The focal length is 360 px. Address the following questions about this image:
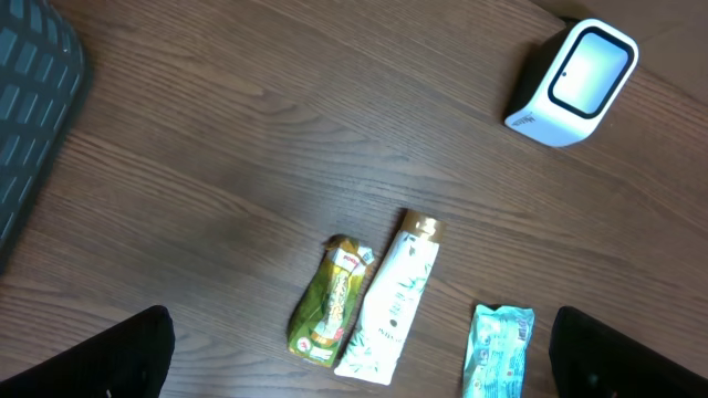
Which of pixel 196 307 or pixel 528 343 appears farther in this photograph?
pixel 528 343

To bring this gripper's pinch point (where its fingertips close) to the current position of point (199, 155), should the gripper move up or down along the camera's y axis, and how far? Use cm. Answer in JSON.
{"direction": "up", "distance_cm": 8.3}

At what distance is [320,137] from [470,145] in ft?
0.623

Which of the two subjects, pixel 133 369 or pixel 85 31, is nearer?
pixel 133 369

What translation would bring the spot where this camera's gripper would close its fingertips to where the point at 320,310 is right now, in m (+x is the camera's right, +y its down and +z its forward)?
(-0.038, 0.085, 0.293)

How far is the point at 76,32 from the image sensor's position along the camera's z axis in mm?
368

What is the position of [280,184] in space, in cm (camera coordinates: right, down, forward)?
(-8.7, -1.9, 41.2)

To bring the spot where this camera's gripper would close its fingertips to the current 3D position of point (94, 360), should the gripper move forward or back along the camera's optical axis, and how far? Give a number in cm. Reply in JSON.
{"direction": "back", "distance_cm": 2.6}

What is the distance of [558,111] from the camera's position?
0.402m

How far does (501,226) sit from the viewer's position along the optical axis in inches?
18.33

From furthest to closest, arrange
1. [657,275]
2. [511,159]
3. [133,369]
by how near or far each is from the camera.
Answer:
[657,275]
[511,159]
[133,369]

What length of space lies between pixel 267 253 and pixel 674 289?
583 mm

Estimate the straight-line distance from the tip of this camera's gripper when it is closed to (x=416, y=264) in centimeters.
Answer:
31.4

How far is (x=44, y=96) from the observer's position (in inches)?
12.15

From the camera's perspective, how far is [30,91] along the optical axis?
28.8 centimetres

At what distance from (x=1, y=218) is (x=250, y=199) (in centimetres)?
21.9

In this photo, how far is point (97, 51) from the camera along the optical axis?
37.3 cm

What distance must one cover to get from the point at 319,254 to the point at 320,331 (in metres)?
0.087

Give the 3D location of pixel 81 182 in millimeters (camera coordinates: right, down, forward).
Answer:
(-289, -18, 374)

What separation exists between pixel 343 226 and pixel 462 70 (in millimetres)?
245

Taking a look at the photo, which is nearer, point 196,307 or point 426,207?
point 196,307

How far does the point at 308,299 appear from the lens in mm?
405

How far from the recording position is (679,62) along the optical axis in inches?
18.12

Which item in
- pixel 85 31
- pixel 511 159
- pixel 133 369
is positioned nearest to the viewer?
pixel 133 369

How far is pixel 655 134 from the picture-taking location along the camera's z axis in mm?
506

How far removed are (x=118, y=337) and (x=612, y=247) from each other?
0.590 metres

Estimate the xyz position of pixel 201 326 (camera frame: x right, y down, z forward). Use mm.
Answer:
(-173, 142, 401)
